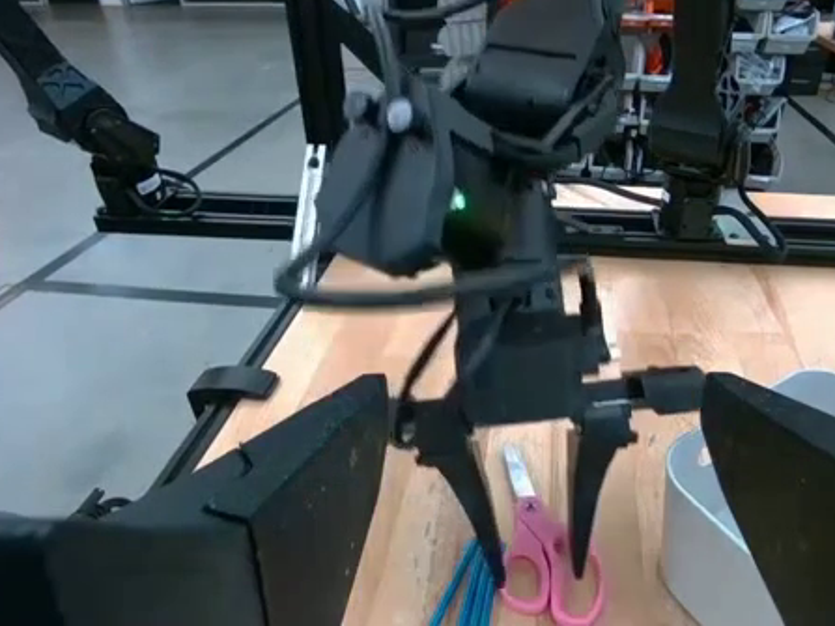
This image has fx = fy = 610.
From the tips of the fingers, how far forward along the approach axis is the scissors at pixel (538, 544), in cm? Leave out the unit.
17.2
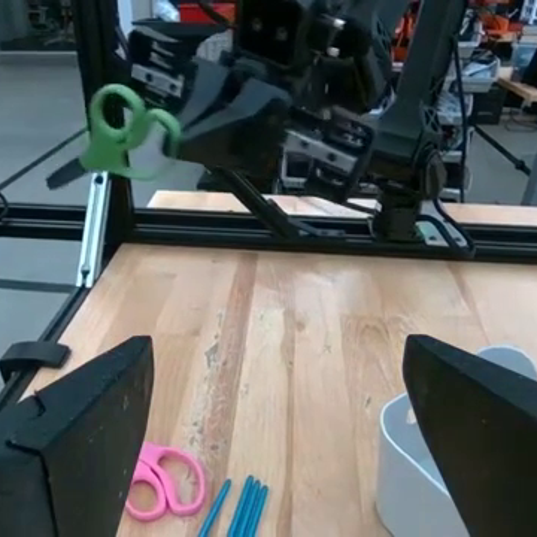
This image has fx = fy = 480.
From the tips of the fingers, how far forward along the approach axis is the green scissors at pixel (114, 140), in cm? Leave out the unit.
16.9
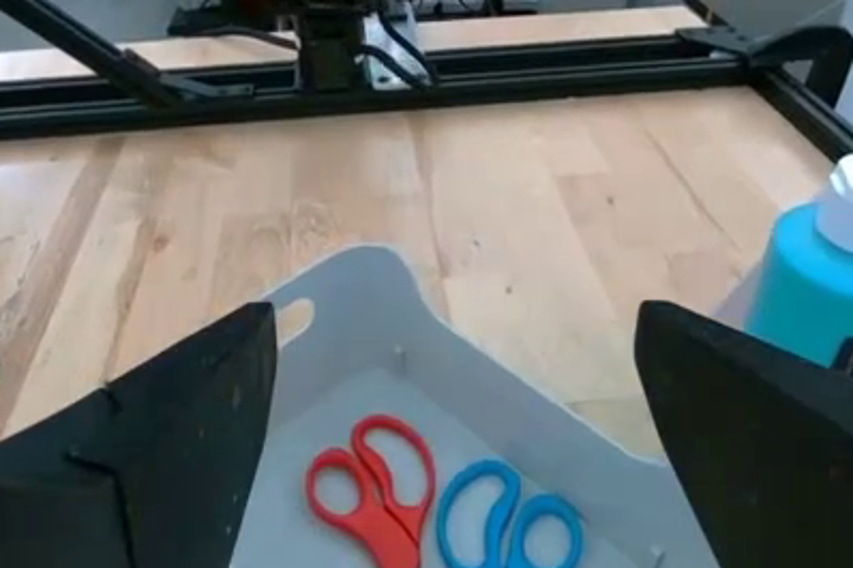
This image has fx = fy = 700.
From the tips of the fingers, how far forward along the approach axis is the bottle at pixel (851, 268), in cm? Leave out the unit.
9.4
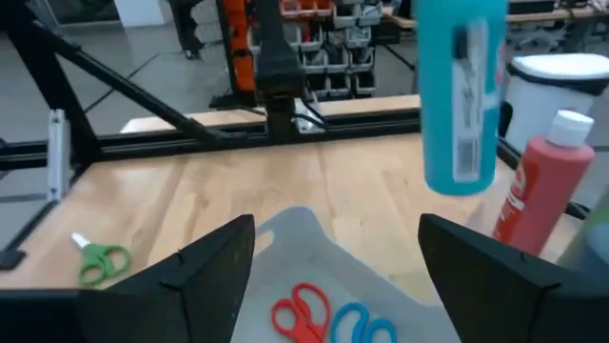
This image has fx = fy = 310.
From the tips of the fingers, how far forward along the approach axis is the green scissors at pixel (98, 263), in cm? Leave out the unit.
21.0
